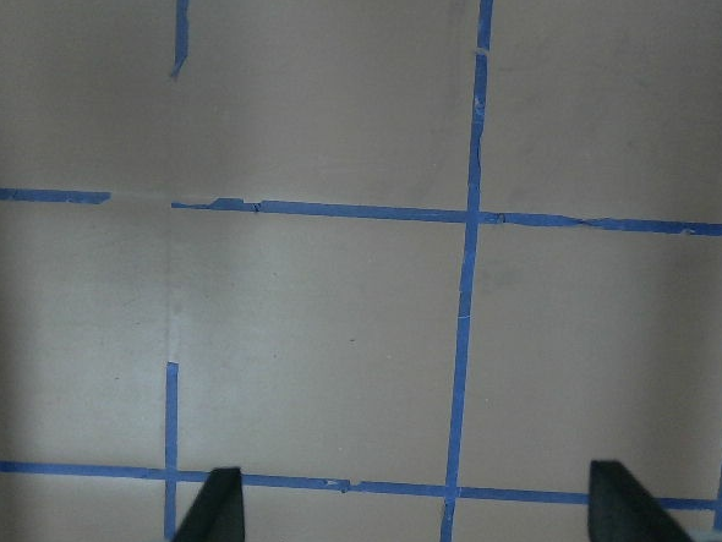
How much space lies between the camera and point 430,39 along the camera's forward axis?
1.493 feet

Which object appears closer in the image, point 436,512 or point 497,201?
point 497,201

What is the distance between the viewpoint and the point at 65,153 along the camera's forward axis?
0.48 meters

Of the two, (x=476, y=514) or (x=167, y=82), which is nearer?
(x=167, y=82)

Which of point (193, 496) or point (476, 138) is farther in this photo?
point (193, 496)

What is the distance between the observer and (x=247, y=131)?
469 millimetres

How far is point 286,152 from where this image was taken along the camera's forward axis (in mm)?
470

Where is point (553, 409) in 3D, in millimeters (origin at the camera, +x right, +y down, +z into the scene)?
(166, 119, 485)

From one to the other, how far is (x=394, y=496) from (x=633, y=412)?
8.64 inches

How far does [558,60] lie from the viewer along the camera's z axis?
1.486ft

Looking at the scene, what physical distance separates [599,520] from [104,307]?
17.69 inches

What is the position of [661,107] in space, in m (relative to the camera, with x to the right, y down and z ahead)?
(0.245, -0.134, 0.454)

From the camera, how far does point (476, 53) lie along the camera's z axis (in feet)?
1.49

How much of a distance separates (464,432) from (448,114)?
0.27 meters

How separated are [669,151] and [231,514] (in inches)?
18.01

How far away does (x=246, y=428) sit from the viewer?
0.50 m

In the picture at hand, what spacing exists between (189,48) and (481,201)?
0.27m

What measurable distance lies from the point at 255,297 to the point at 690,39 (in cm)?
41.5

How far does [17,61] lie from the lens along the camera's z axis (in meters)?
0.47

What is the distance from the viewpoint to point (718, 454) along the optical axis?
484 millimetres

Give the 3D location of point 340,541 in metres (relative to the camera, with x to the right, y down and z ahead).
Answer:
(-0.018, 0.241, 0.505)
